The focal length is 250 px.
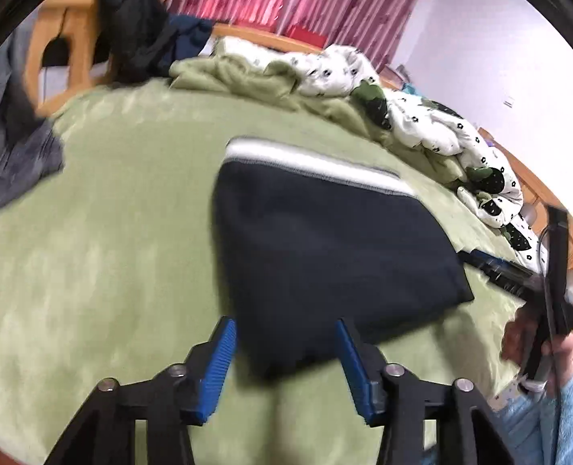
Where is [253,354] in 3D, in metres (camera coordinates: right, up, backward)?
(-0.020, -0.074, -0.138)

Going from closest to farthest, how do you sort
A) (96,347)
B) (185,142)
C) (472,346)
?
1. (96,347)
2. (472,346)
3. (185,142)

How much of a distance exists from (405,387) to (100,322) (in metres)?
0.196

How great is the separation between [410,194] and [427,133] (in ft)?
1.676

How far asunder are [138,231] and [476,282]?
570 millimetres

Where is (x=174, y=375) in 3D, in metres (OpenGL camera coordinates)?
(-0.035, -0.043, -0.062)

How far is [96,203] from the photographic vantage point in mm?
226

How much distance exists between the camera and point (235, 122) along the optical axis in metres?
0.523

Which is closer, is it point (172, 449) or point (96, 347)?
point (172, 449)

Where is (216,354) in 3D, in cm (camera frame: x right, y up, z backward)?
(-2.5, -4.2, -7.6)

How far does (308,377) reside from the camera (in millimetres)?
166

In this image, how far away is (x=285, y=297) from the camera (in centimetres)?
16.5

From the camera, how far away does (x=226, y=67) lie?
658 millimetres

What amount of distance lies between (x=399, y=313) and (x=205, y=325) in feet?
0.532

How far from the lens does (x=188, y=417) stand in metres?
0.051

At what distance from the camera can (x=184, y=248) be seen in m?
0.222

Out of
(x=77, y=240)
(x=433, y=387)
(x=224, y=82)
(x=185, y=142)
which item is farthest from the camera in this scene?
(x=224, y=82)

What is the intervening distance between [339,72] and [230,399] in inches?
35.23

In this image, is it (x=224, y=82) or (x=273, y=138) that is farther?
(x=224, y=82)

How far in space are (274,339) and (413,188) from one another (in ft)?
2.049

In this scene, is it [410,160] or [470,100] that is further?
[470,100]

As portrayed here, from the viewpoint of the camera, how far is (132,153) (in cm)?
31.8

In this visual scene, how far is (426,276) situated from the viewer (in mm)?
249
